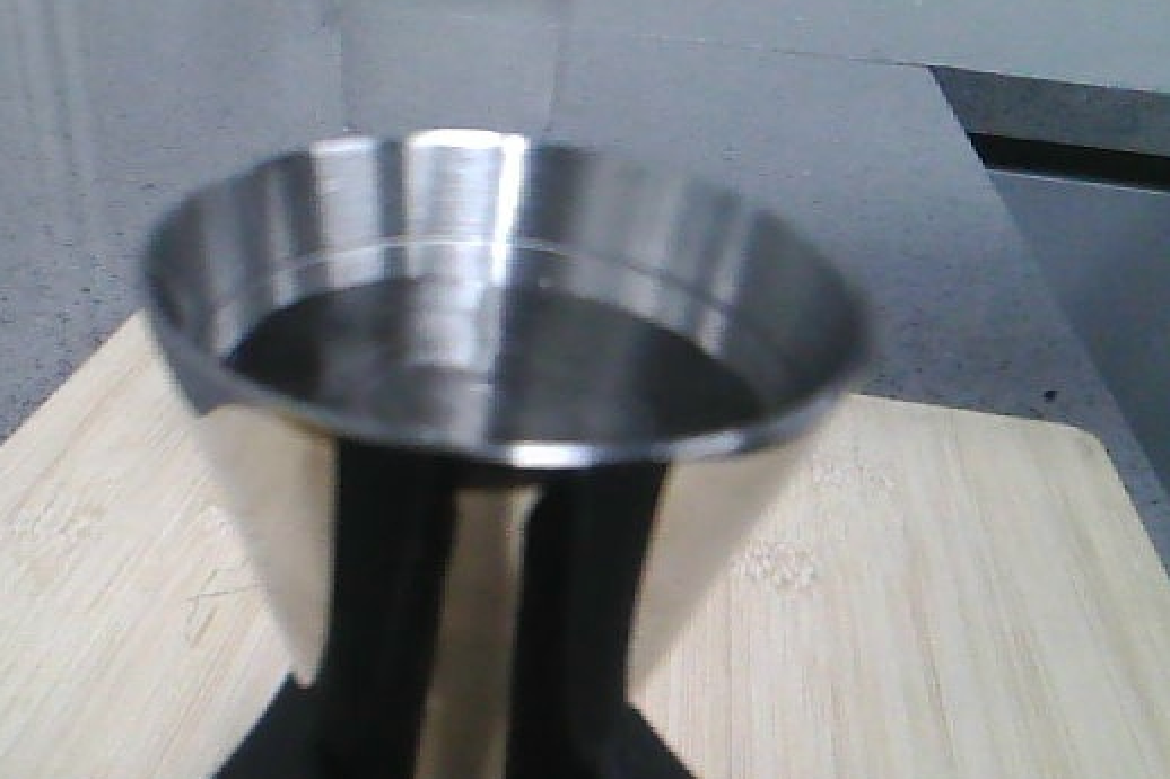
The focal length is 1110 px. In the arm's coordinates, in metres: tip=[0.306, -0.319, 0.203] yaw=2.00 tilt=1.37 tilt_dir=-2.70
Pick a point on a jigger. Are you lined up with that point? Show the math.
Jigger: pixel (504, 380)
Spot straight below the gripper: (449, 720)
Gap right in the picture ~ 0.004 m
Gap up in the picture ~ 0.001 m
Picture right, in the arm's axes = (cos(yaw), sin(yaw)) = (cos(2.00), sin(2.00)) = (-0.416, 0.909)
Picture up, in the arm's axes = (-sin(yaw), cos(yaw)) = (-0.909, -0.416)
Move = gap right * picture right + gap up * picture up = 0.004 * (-0.416, 0.909) + 0.001 * (-0.909, -0.416) = (-0.003, 0.003) m
Goal = tip + move = (0.306, -0.319) + (-0.003, 0.003) = (0.303, -0.316) m
Length of the move = sqrt((-0.003)**2 + 0.003**2) = 0.004 m
Lined up (within 0.02 m)? 0.004 < 0.02, so yes
